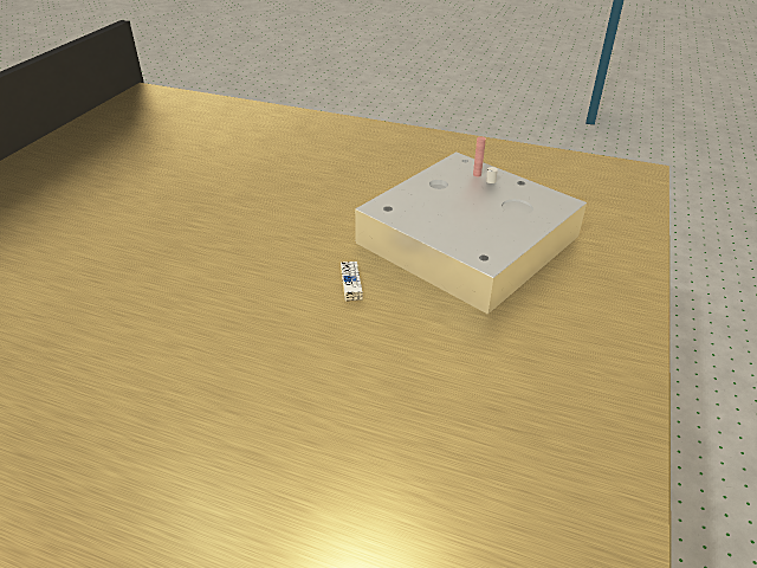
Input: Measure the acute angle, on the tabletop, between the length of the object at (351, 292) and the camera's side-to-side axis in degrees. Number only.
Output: 82
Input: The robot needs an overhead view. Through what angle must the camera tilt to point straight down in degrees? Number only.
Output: 51
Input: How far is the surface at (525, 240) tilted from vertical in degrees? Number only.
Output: 89
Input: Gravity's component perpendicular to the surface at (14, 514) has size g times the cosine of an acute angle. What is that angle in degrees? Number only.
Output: 0
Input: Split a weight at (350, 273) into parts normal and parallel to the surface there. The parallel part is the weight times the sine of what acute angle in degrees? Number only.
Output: 0
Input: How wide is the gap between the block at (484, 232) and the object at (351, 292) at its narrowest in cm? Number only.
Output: 4
